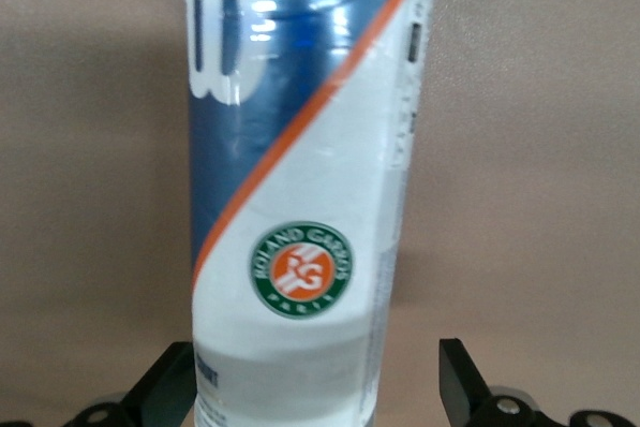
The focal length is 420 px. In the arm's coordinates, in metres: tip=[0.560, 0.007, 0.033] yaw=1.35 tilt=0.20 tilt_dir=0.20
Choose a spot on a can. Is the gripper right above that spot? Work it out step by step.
Can: at (301, 207)
Where the gripper would land: (318, 348)
Offset right in the picture ≈ -0.004 m
Offset up in the picture ≈ 0.071 m
Picture right, in the arm's axes = (cos(yaw), sin(yaw)) = (cos(1.35), sin(1.35)) = (0.219, 0.976)
Picture up, in the arm's axes = (-sin(yaw), cos(yaw)) = (-0.976, 0.219)
Move = offset right × picture right + offset up × picture up = -0.004 × (0.219, 0.976) + 0.071 × (-0.976, 0.219) = (-0.070, 0.012) m
New position = tip + move = (0.560, 0.007) + (-0.070, 0.012) = (0.490, 0.019) m
Length of the move = √((-0.070)² + 0.012²) = 0.071 m
Lined up (within 0.02 m)? 0.071 ≥ 0.02, so no
